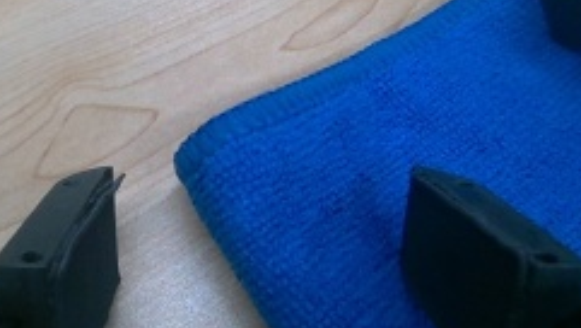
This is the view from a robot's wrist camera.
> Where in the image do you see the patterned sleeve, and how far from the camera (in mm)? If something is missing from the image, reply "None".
None
> Where in the image do you see the towel, and how far from the camera (in mm)? If something is missing from the image, reply "None".
442,104, 119mm
